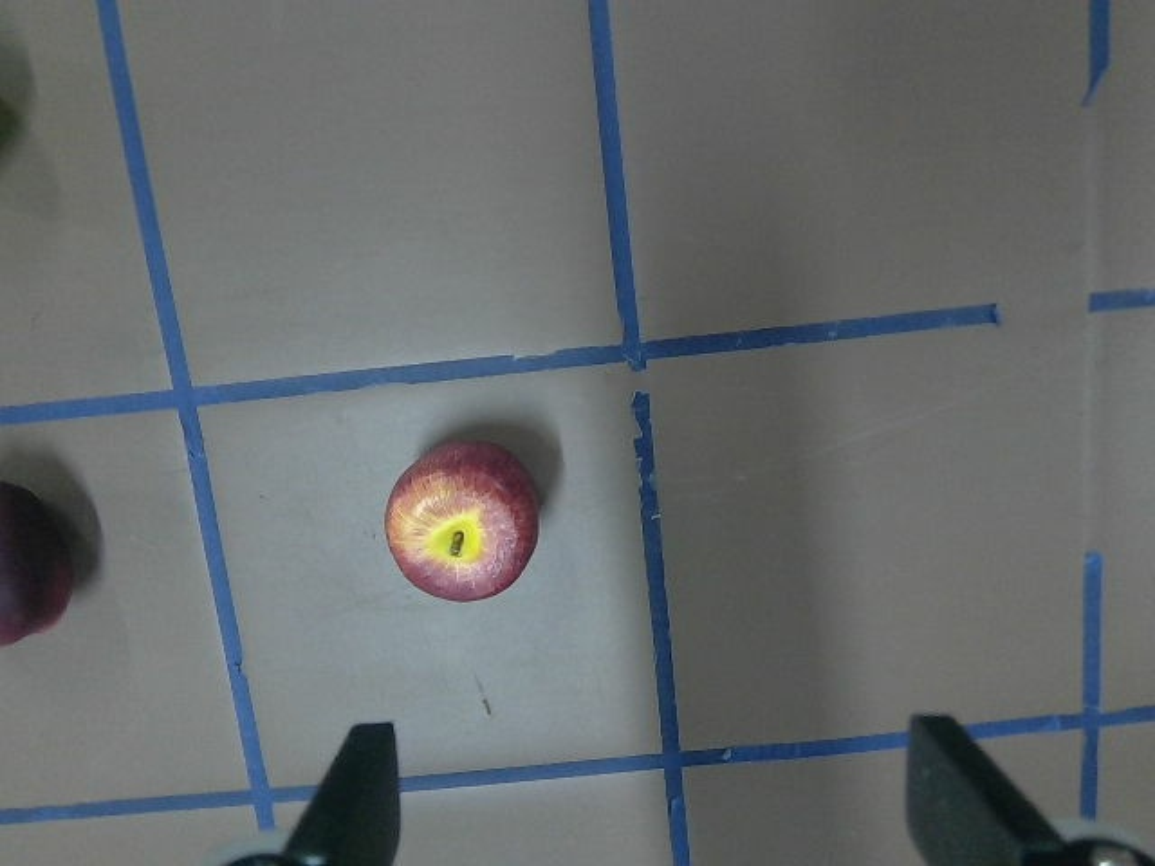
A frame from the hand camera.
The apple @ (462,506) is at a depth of 39.0 cm.
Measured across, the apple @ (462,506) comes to 7.1 cm.
